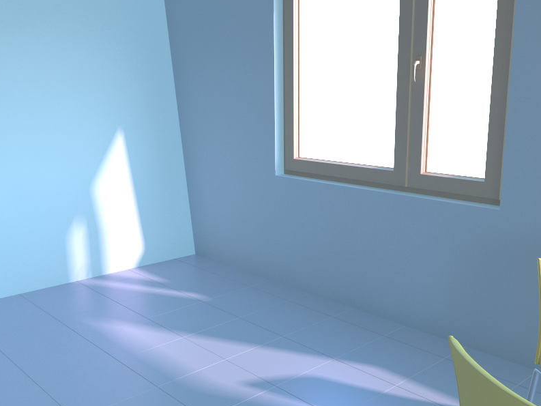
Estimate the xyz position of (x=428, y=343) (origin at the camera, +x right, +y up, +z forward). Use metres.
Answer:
(0.79, -0.71, 3.07)

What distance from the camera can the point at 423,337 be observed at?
3.14 metres

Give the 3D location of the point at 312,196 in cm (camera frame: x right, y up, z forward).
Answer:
(25, 4, 365)

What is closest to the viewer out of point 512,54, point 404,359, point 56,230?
point 512,54

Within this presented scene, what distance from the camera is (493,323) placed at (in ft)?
9.54

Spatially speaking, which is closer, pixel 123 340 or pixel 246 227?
pixel 123 340

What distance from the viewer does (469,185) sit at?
2.96m

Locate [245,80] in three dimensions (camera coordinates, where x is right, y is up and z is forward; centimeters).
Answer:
(-16, 79, 394)

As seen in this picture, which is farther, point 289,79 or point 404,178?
point 289,79

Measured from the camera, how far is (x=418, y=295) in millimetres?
3198

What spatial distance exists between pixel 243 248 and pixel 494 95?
2.02 metres

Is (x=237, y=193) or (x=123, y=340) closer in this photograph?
(x=123, y=340)

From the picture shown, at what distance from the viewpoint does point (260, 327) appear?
328cm

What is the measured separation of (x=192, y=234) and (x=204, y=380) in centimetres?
204

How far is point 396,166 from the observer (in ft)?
10.6

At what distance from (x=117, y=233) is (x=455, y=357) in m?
3.15

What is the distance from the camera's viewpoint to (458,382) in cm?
151

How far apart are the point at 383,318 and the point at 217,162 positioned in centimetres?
163

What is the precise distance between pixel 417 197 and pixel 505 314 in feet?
2.28

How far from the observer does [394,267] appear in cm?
328

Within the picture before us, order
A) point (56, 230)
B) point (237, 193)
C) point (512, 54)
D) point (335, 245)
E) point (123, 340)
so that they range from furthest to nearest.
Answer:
point (237, 193)
point (56, 230)
point (335, 245)
point (123, 340)
point (512, 54)

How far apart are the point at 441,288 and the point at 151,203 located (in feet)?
7.26

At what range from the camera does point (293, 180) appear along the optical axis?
375 centimetres
